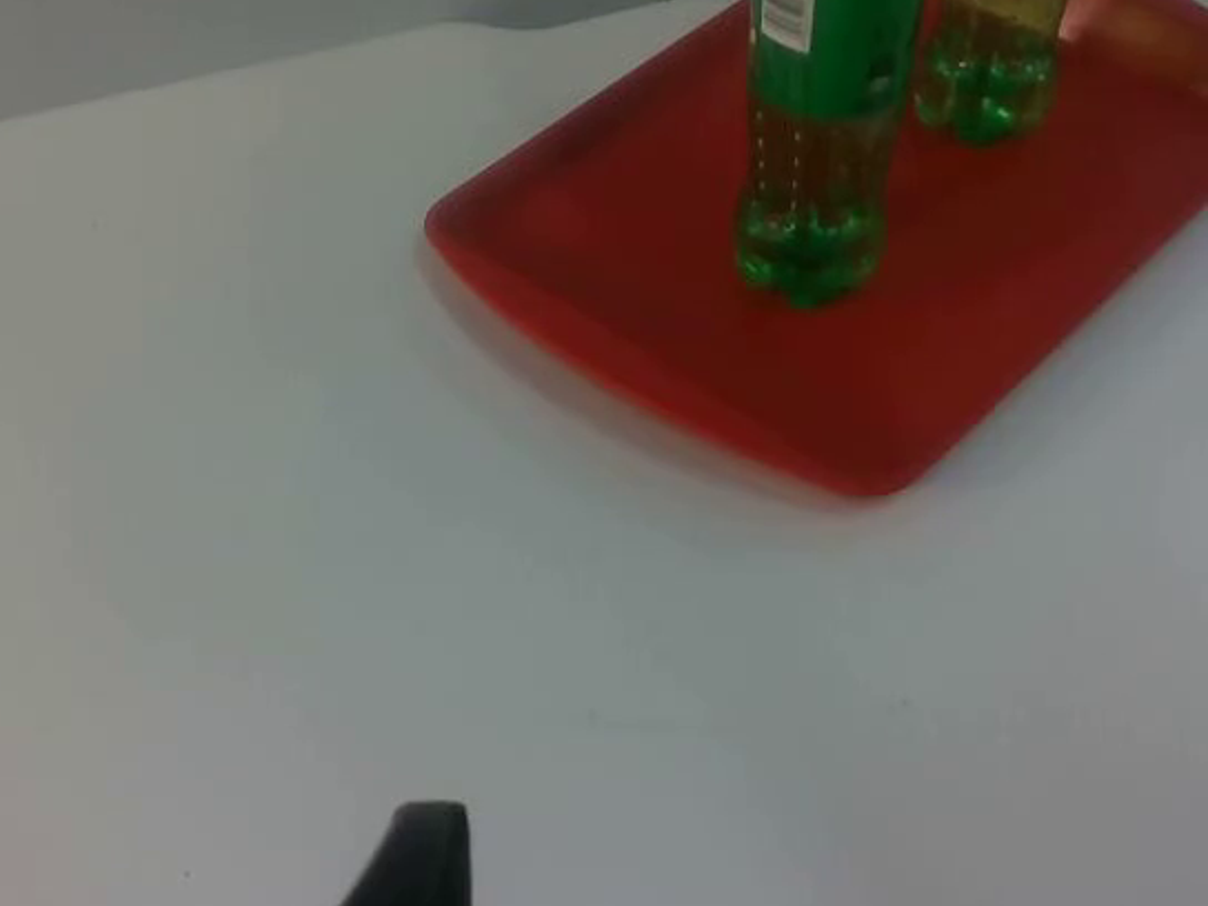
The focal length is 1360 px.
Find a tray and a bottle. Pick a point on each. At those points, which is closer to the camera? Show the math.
Tray: pixel (594, 234), depth: about 62.2 cm
Bottle: pixel (831, 23), depth: about 47.5 cm
Depths: 47.5 < 62.2
Closer to the camera: bottle
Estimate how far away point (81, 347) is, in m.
0.597
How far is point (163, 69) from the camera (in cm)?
72.4
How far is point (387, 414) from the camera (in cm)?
55.9
